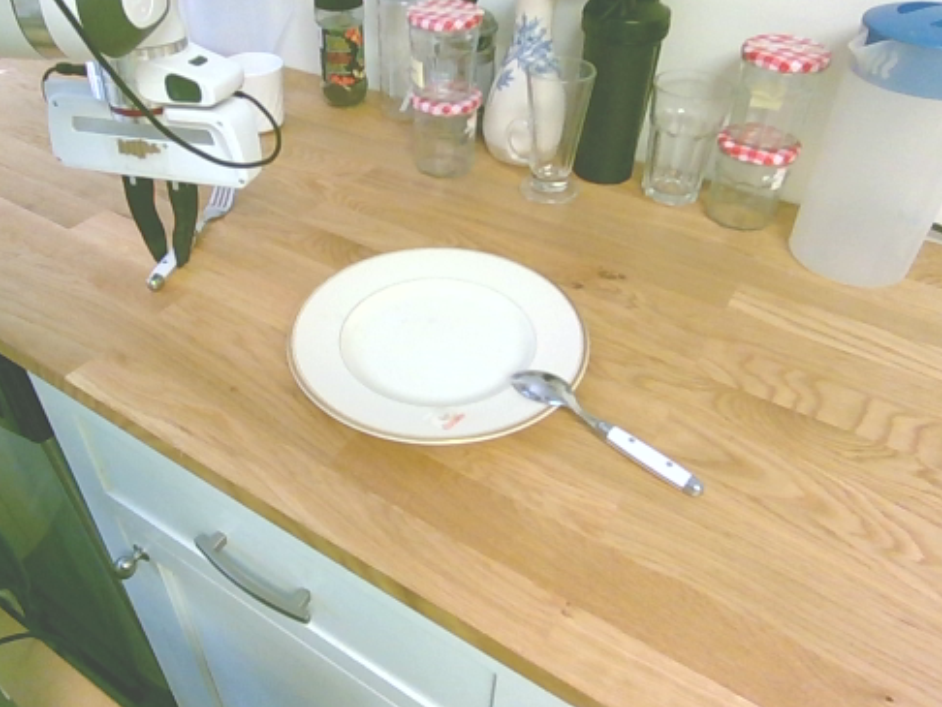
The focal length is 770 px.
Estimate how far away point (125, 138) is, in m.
0.690
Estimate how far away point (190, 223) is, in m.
0.736
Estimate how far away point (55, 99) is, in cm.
68.7
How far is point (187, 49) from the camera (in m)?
0.658
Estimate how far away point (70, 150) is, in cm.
71.1
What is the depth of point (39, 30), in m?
0.525
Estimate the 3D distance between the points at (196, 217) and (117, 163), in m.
0.086
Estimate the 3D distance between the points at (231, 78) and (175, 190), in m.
0.125
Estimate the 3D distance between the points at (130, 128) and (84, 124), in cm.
4.8
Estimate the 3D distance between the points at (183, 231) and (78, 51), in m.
0.224
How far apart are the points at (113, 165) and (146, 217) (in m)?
0.058
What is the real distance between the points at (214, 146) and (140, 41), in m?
0.123
